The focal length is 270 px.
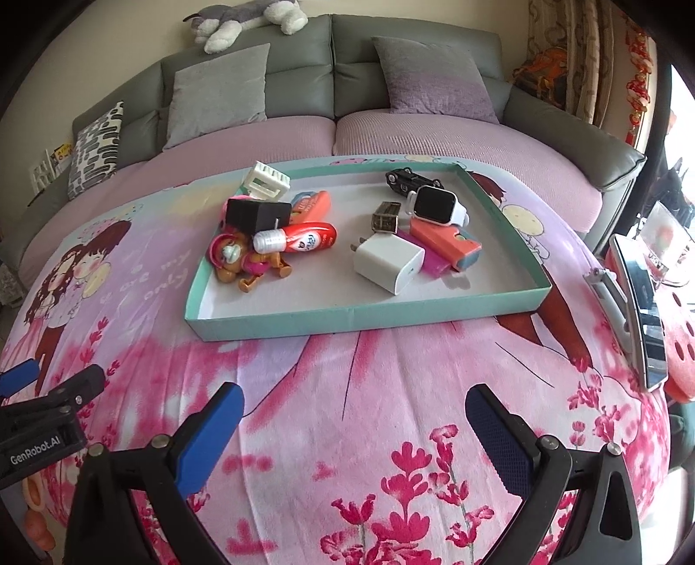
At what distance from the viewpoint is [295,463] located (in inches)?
5.27

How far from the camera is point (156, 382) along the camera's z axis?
0.165 meters

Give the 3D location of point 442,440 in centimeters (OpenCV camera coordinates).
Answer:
(5.4, 8.0, 14.0)

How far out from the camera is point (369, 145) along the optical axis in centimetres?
49.2

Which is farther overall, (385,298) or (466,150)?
(466,150)

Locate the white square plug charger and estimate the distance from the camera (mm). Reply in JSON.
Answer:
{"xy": [389, 263], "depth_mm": 194}

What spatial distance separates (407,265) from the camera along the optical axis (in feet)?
0.634

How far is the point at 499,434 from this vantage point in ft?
0.246

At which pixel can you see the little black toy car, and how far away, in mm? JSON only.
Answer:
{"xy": [406, 178], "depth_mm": 286}

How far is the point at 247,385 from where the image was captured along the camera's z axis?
0.551ft

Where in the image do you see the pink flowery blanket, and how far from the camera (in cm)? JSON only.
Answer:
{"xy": [348, 391], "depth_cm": 16.5}

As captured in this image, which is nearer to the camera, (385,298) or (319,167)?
(385,298)

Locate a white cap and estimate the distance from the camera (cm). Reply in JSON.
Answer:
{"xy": [269, 241], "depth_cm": 20.0}

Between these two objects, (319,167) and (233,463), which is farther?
(319,167)

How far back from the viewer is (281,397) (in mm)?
162

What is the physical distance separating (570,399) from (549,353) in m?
0.042

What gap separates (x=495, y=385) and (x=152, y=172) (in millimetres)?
866

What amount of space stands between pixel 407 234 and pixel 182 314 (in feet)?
0.735

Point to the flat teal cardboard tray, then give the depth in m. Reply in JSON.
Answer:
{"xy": [369, 320], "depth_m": 0.182}

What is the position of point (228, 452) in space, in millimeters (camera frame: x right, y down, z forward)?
(-77, 91, 136)

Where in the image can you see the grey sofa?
(348, 52)

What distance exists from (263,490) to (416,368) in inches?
4.90

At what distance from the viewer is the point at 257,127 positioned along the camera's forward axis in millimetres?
634
